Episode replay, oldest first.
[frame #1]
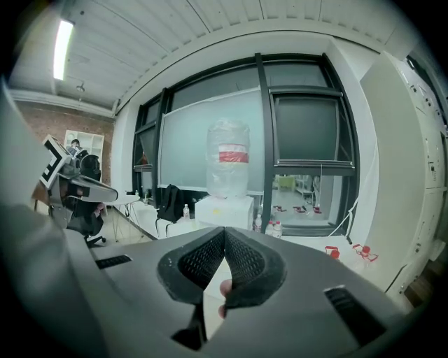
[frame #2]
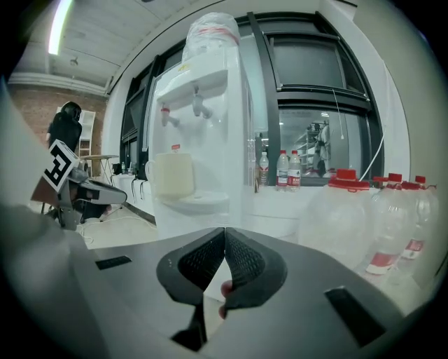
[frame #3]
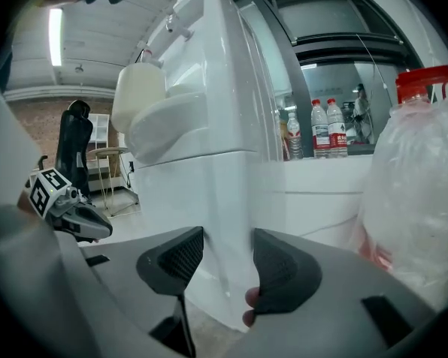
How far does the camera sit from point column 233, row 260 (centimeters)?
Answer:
11.0 centimeters
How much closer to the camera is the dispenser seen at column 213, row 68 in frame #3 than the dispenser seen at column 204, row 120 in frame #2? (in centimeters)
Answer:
15.5 centimeters
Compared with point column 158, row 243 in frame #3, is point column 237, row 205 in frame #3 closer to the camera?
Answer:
no
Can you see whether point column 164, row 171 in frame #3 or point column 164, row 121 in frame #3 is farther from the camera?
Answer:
point column 164, row 171 in frame #3
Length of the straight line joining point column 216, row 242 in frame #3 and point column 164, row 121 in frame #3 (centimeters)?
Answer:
14.2 centimeters
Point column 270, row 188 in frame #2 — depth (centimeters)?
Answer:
60.9 centimeters
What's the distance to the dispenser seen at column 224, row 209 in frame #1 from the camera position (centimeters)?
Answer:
50.5 centimeters
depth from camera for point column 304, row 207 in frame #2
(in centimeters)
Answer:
38.4 centimeters
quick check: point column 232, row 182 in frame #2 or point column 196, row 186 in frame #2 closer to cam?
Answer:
point column 232, row 182 in frame #2
